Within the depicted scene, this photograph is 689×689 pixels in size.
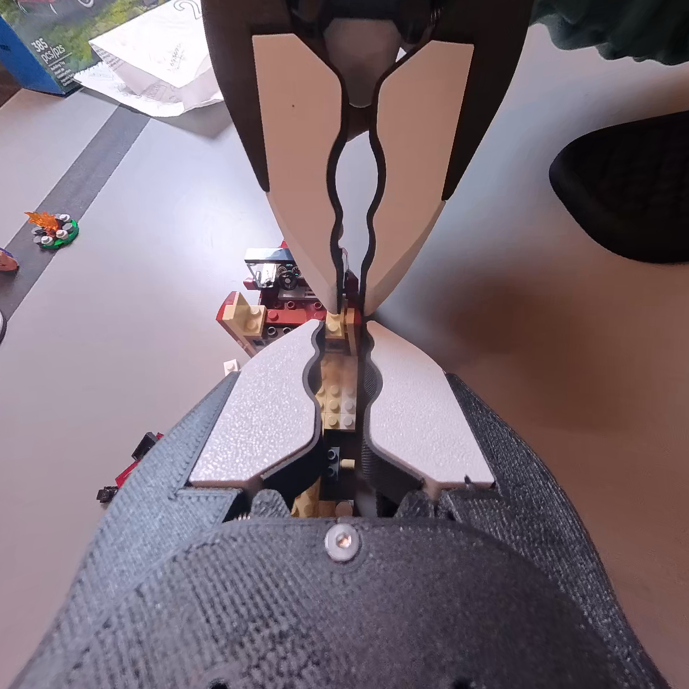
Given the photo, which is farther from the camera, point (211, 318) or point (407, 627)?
point (211, 318)

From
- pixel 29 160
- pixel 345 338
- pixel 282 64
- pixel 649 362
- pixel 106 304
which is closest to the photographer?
pixel 282 64

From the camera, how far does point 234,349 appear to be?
0.625 ft

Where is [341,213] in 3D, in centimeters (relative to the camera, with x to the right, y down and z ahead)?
(-0.1, -5.0, 11.1)

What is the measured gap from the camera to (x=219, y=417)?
78mm

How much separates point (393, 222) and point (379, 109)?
0.111ft

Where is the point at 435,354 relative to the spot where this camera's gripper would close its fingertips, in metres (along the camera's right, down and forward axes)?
(0.057, 0.015, 0.037)

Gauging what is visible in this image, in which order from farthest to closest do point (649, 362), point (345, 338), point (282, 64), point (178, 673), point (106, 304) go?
point (106, 304) > point (649, 362) > point (345, 338) > point (282, 64) > point (178, 673)

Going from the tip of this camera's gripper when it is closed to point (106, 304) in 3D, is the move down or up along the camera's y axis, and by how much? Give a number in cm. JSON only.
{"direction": "up", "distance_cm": 2.0}

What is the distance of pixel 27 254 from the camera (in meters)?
0.234

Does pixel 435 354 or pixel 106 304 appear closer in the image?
pixel 435 354

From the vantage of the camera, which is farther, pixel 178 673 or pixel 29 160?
pixel 29 160

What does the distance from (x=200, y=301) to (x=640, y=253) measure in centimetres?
30.6

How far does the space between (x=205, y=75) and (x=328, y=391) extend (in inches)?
12.97

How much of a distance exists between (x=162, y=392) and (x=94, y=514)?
69mm

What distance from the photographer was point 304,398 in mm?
85

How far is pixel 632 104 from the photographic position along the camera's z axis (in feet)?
0.885

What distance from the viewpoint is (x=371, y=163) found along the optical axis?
0.849ft

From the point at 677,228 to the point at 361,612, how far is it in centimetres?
28.5

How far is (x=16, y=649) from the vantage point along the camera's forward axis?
133mm

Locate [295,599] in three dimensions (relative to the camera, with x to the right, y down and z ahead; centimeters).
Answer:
(-0.7, 3.8, 4.3)

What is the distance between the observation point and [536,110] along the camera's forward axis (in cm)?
27.5

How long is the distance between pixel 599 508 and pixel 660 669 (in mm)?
58

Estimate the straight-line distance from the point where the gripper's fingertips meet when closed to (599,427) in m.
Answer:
0.151

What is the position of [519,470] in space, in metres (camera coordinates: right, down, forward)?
(0.040, 0.029, 0.066)

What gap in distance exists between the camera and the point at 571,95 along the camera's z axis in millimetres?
281

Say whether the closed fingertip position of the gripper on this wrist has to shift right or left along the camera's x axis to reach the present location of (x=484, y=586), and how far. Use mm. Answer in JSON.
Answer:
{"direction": "right", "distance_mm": 22}
